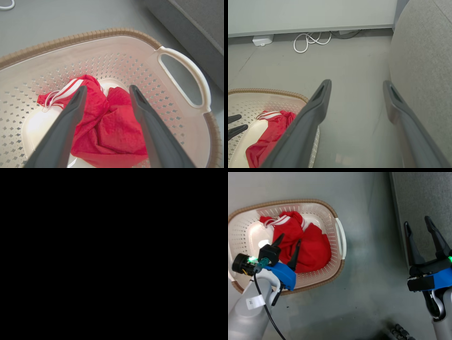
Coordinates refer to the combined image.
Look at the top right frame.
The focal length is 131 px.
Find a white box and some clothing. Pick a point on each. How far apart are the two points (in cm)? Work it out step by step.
White box: pixel (262, 40), depth ≈ 69.1 cm
Clothing: pixel (268, 137), depth ≈ 34.9 cm
Offset in the image plane ≈ 45.0 cm
Depth offset = 69.1 - 34.9 = 34.2 cm
Straight-line distance = √(offset in the image plane² + depth offset²) = √(45.0² + 34.2²) = 56.5 cm
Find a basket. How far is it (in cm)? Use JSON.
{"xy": [257, 92], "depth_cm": 33.5}
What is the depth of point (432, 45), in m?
0.19
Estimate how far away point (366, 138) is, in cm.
40.2
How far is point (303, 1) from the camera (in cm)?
54.0
